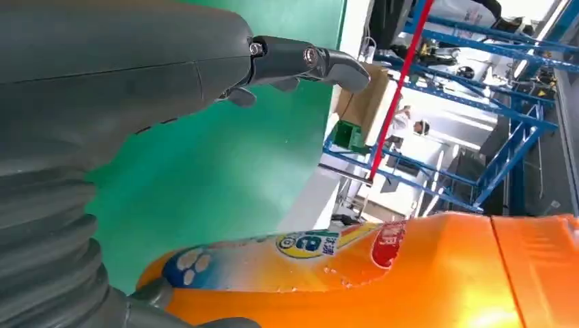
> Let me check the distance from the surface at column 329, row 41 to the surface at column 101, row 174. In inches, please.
22.3 inches
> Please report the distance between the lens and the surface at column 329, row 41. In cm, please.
68.3 centimetres
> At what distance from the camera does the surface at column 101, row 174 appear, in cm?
28.7 centimetres
